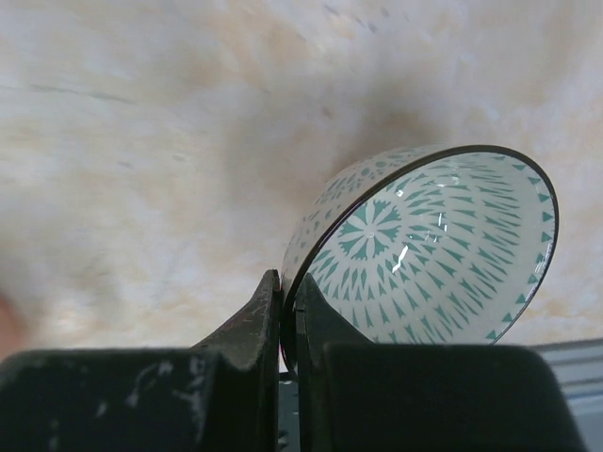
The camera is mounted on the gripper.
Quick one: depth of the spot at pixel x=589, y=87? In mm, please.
190
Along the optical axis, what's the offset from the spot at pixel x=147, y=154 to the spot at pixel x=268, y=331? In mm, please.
-83
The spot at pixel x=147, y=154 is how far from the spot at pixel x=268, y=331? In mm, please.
120
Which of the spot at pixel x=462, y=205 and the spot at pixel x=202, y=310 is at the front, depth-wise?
spot at pixel x=462, y=205
